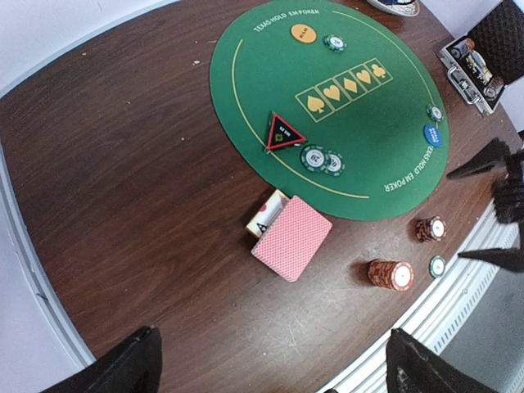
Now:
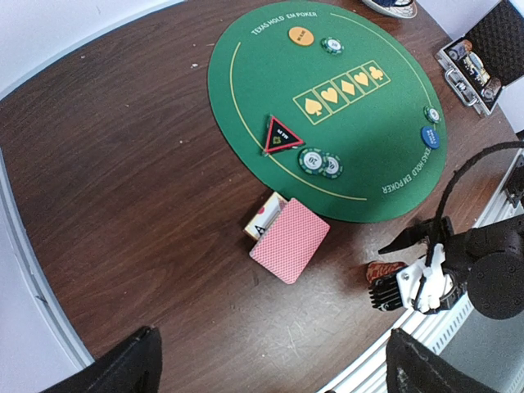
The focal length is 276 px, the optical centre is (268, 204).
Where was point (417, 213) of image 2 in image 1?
[420, 211]
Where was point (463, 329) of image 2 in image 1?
[464, 328]
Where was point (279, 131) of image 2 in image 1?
[281, 128]
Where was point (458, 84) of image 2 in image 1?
[461, 83]
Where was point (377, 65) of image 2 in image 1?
[379, 62]
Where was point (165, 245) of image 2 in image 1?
[167, 242]
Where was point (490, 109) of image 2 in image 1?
[492, 107]
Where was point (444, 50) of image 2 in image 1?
[446, 48]
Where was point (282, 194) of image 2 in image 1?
[284, 191]
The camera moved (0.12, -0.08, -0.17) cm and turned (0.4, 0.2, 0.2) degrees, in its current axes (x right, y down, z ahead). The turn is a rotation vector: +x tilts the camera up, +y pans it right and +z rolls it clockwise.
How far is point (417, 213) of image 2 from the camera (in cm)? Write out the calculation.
Match in image 1: (420, 211)
Lens distortion: too large to triangulate
Estimated depth ≈ 43.1 cm
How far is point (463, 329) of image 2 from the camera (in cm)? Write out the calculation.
Match in image 1: (464, 328)
Lens distortion: too large to triangulate
Estimated depth ≈ 40.3 cm
